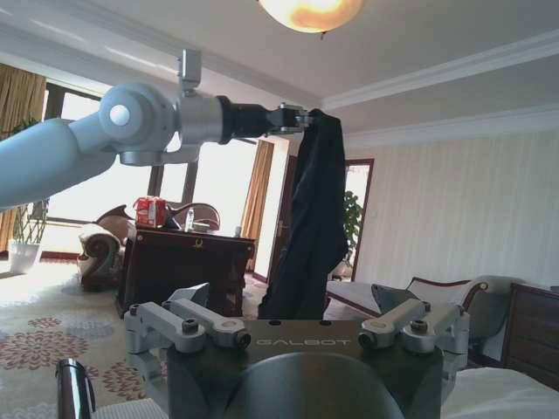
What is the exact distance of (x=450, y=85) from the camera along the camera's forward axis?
3021mm

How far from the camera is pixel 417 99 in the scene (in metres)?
3.436

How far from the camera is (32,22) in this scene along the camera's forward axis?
3.146 m

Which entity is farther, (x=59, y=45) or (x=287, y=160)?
(x=287, y=160)

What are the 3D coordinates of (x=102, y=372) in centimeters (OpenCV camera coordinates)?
(-103.8, 96.1, 203.4)

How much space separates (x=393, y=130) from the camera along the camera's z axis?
455.3 centimetres

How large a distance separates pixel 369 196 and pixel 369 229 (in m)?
0.458

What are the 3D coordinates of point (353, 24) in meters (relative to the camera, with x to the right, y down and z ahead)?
(0.583, -1.411, 2.554)

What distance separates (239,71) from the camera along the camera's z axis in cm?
365.3

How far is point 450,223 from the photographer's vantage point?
3759 mm

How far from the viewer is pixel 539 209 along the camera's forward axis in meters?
3.083

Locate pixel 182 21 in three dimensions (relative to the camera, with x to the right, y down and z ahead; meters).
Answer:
(-0.791, -1.631, 2.894)

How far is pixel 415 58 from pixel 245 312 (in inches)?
114.75

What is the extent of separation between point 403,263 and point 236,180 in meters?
3.058

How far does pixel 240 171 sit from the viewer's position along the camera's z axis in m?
5.938

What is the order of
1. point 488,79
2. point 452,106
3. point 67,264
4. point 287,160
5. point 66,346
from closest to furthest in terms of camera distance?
point 66,346 < point 488,79 < point 452,106 < point 67,264 < point 287,160

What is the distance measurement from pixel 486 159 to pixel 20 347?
168.60 inches

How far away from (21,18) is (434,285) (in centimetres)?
485.3

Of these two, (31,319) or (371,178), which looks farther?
(371,178)

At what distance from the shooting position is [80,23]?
3.018 meters

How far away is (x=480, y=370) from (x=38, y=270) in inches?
169.89

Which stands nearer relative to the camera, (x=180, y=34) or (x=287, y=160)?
(x=180, y=34)

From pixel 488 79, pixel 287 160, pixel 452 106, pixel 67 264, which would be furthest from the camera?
pixel 287 160
